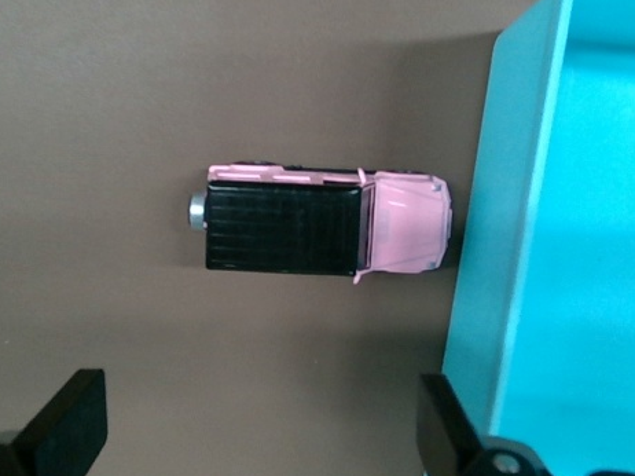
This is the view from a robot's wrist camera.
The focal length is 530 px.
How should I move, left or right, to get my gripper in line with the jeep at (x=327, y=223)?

The jeep at (x=327, y=223) lies to the gripper's right.

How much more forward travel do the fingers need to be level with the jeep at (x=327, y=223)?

In the pointing direction, the distance still to close between the jaws and the jeep at (x=327, y=223) is 3.6 inches.

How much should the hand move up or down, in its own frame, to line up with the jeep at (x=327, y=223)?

For the arm to point straight at the jeep at (x=327, y=223), its up/down shift in the gripper's frame is 1.3 inches up.

